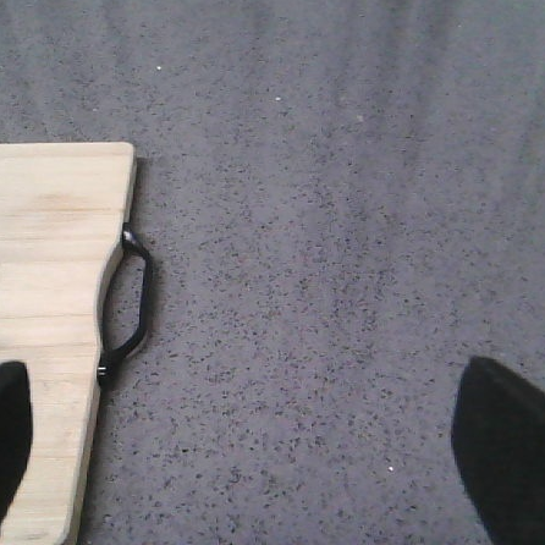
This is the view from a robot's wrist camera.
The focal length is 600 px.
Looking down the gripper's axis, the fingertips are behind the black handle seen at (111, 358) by 175 millimeters.
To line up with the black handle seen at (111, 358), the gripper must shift left.
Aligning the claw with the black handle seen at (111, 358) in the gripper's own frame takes 73 millimeters left and 98 millimeters down.
